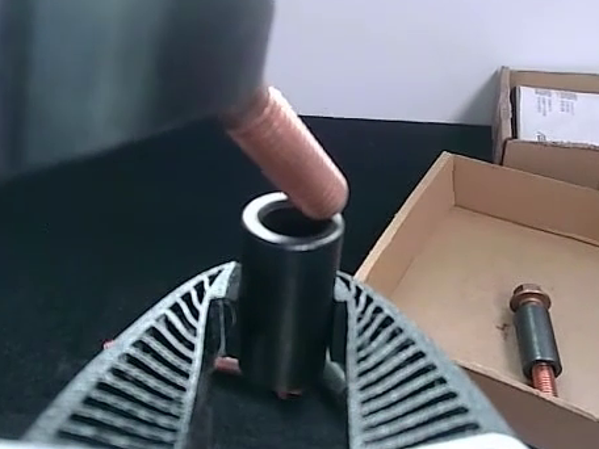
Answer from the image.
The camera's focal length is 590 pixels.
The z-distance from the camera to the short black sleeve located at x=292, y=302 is 11.8 centimeters.
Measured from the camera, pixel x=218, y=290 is 12.3 centimeters away.
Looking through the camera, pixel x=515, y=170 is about 36.5 centimeters away.
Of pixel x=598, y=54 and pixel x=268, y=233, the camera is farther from pixel x=598, y=54.
